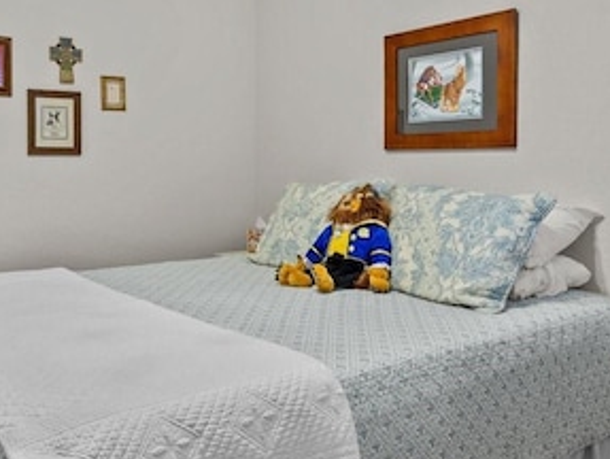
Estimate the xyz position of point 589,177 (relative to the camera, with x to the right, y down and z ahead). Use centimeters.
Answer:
(96, -19, 232)

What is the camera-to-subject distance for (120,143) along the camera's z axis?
3.16m

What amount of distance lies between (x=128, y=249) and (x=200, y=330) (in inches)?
68.6

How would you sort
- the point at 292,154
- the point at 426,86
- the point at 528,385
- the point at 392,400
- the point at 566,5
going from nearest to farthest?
the point at 392,400
the point at 528,385
the point at 566,5
the point at 426,86
the point at 292,154

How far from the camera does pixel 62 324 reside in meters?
1.63

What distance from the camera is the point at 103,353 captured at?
4.60 feet

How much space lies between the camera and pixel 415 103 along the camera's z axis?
9.30 feet

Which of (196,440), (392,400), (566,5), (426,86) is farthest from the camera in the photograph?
(426,86)

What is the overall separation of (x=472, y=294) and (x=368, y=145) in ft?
3.96

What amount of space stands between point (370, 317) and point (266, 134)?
1968 mm

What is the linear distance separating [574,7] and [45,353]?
2.06 metres

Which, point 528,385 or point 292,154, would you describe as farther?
point 292,154

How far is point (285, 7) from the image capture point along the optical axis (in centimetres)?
348

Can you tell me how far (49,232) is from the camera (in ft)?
9.68

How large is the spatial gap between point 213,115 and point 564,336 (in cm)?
222

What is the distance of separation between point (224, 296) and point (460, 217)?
2.77ft

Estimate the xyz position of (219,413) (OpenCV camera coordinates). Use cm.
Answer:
(-16, 33, 118)

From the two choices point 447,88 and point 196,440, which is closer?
point 196,440

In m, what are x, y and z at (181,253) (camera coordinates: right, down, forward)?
(-0.69, 0.13, 3.45)

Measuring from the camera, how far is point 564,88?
7.75 ft

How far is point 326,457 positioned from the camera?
1.29 m

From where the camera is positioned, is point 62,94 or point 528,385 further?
point 62,94

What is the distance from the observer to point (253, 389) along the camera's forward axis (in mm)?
1248
